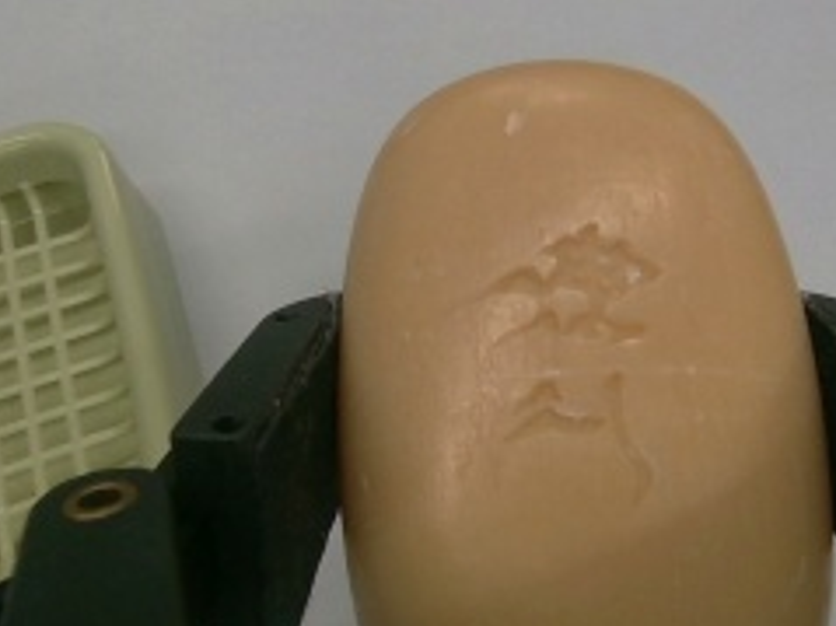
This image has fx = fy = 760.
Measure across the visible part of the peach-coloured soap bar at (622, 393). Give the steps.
True size ~ 5.1 cm
Opposite edges: (344, 393), (816, 393)
Size in the image = 816 - 344 = 472 px
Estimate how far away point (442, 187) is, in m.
0.085
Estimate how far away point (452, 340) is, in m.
0.078
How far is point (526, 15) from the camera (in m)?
0.262
